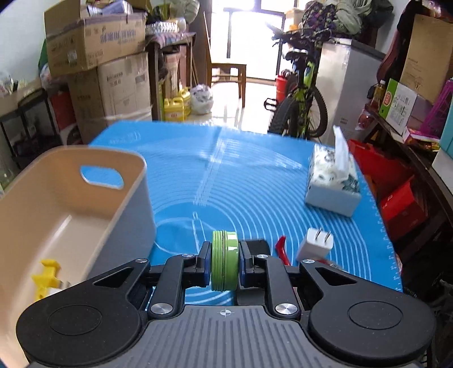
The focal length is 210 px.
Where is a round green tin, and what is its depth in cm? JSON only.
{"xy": [225, 263], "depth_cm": 11.7}
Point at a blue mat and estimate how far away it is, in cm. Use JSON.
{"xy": [226, 175], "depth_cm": 38.7}
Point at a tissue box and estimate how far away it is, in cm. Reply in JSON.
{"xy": [333, 184], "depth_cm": 30.3}
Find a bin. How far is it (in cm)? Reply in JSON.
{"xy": [65, 204], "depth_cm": 27.8}
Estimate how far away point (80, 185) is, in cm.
26.9
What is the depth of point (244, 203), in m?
0.338
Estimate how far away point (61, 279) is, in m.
0.212
